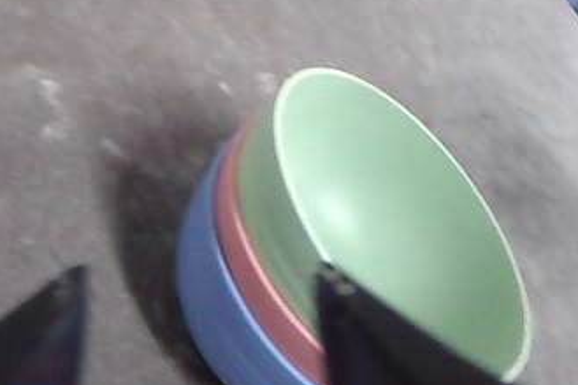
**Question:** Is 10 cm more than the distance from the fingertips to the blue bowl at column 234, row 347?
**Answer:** No.

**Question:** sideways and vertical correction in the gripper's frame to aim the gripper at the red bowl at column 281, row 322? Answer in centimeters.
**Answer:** 2.9 cm to the right, 9.8 cm down.

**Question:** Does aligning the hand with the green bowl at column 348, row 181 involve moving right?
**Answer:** Yes.

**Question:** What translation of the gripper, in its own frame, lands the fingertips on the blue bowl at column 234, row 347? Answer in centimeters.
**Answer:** 1.2 cm to the right, 12.0 cm down, 15.2 cm forward.

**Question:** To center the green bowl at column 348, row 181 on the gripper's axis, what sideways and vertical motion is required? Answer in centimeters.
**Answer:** 7.6 cm to the right, 10.0 cm down.

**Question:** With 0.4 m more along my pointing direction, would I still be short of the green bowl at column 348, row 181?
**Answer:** No.

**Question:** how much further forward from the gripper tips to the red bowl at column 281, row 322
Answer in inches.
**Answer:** 5.3 in.

